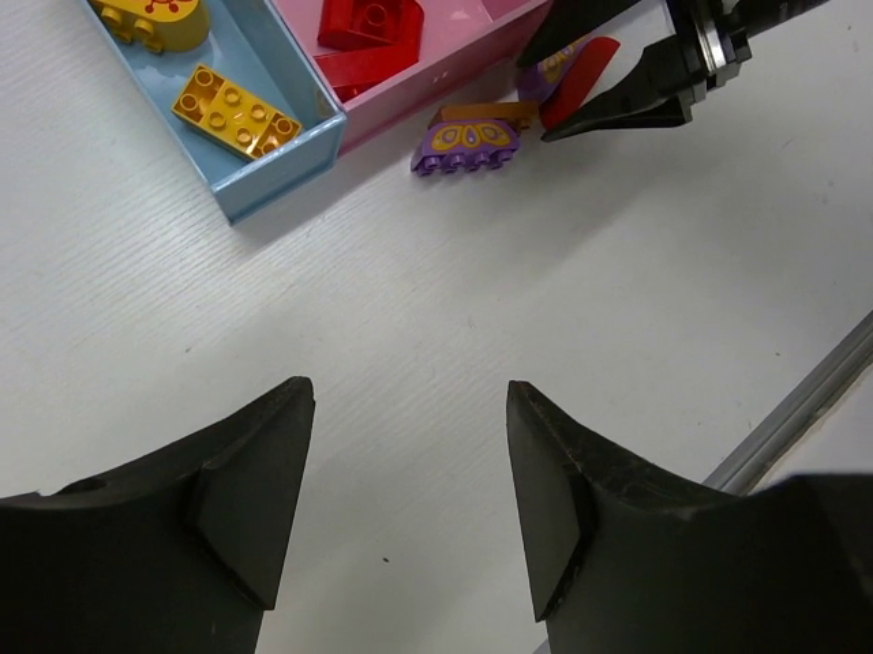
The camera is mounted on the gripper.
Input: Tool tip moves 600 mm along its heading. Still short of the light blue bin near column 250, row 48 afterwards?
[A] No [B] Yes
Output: [A]
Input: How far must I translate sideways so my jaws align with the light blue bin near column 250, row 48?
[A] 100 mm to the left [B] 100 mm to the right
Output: [A]
